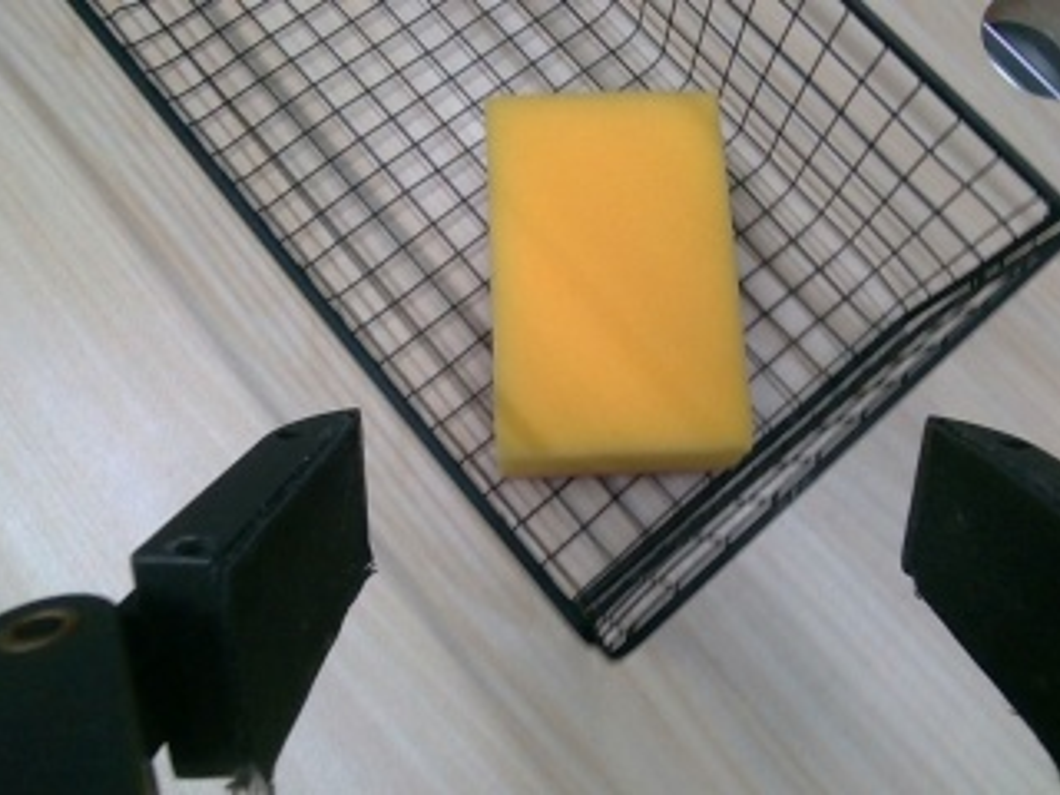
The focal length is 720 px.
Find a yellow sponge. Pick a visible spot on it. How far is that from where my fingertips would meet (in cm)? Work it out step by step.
Where the fingertips would meet: at (622, 439), depth ≈ 11.2 cm
Yellow sponge: at (617, 279), depth ≈ 20.0 cm
Forward = object depth - fingertip depth = 20.0 - 11.2 = 8.8 cm
Right of the fingertips ≈ 0.6 cm
Down from the fingertips ≈ -3.9 cm
Total distance = sqrt(forward^2 + right^2 + down^2) = sqrt(8.8^2 + 0.6^2 + (-3.9)^2) = 9.6 cm
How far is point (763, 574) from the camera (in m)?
0.217
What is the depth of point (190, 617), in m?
0.063
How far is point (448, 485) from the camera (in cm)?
21.7
